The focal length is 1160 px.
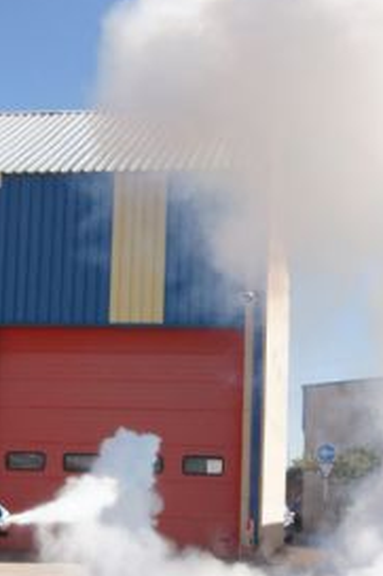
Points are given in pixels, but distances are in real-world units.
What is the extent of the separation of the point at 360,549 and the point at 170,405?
1196cm

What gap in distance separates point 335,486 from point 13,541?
5742mm

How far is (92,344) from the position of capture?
1927 cm

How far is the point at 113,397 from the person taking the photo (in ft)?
62.5

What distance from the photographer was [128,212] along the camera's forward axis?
1932 cm

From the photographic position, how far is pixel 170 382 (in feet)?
62.4

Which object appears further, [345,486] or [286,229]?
[345,486]

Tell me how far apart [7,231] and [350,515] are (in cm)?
1225

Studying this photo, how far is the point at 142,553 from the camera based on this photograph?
692 cm

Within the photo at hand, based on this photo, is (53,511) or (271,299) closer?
(53,511)

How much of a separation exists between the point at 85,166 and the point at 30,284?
223cm

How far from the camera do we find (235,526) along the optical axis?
18345 millimetres

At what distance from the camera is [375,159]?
8.39 m

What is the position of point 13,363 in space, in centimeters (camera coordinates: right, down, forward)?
(-301, 127, 1943)

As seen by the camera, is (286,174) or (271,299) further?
(271,299)

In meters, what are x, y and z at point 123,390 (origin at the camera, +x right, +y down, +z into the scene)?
(-1.12, 1.70, 19.05)

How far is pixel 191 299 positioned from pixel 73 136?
476 centimetres

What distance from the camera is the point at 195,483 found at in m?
18.6

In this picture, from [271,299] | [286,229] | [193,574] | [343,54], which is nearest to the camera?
[193,574]

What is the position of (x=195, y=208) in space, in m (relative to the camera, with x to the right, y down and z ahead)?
(0.06, -1.28, 19.01)

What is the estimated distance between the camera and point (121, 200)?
19.4 m

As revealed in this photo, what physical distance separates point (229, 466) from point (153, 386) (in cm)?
182

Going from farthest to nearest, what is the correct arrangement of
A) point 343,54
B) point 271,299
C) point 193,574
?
point 271,299
point 343,54
point 193,574
